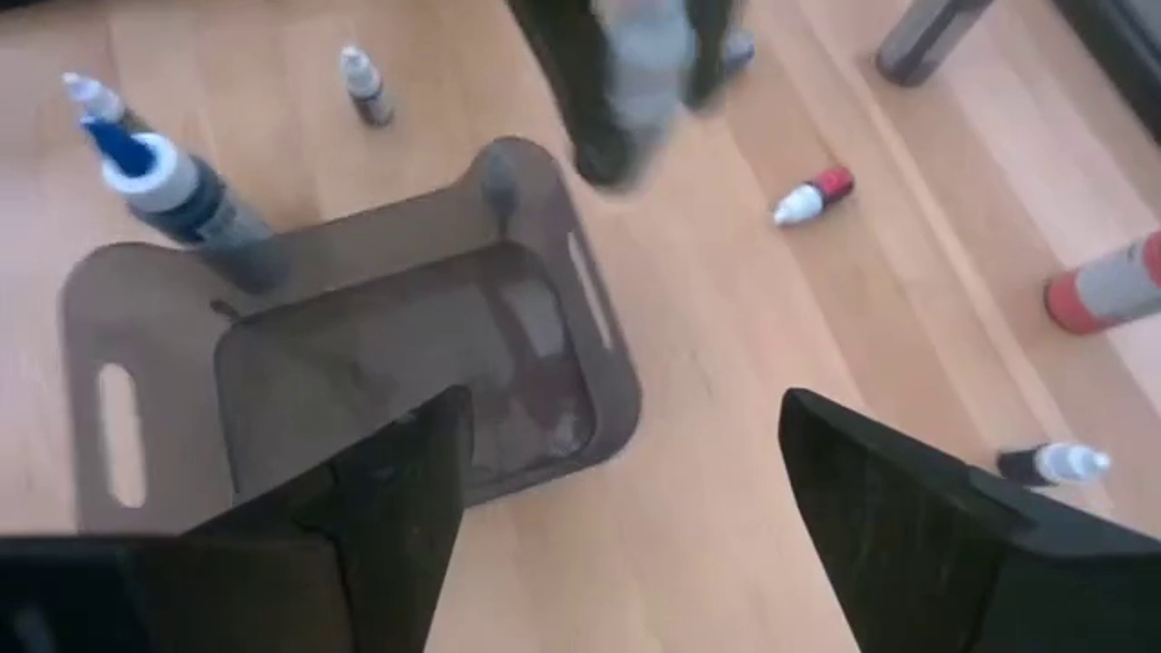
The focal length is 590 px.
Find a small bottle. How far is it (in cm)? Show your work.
Location: (360, 73)
Edges: (347, 46), (382, 123)
Size in pixels = sqrt((382 - 347)**2 + (123 - 46)**2) = 85 px
Real size ~ 4.5 cm
Distance = focal length * real size / size in pixels = 590 * 4.5 / 85 = 31.2 cm
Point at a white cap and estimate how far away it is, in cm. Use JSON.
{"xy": [91, 93], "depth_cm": 29.3}
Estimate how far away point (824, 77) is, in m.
0.358
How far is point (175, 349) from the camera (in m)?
0.262
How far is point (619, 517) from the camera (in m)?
0.280
